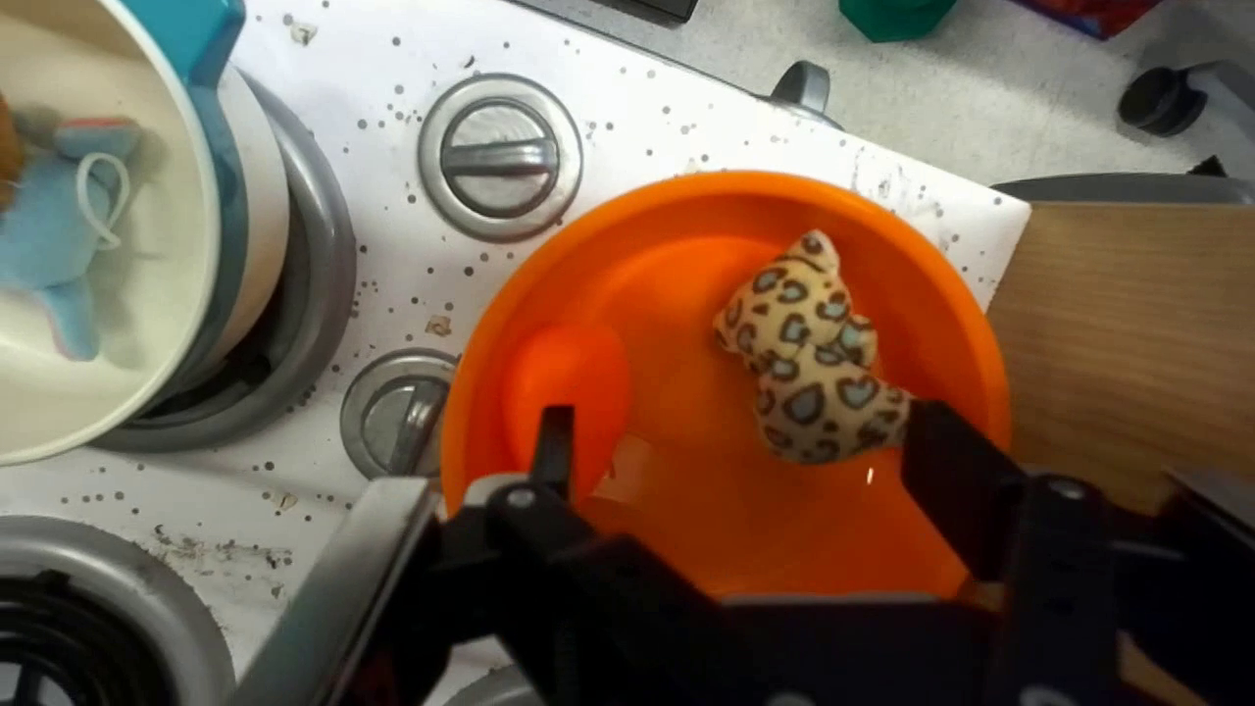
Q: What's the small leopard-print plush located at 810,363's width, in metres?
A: 0.038 m.
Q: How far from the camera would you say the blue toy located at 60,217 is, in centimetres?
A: 19.6 cm.
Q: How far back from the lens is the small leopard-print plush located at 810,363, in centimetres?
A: 20.5 cm.
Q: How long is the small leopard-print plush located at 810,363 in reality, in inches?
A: 2.4 in.
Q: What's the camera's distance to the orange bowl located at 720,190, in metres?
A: 0.194 m.
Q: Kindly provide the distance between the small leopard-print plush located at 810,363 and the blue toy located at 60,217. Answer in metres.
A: 0.211 m.
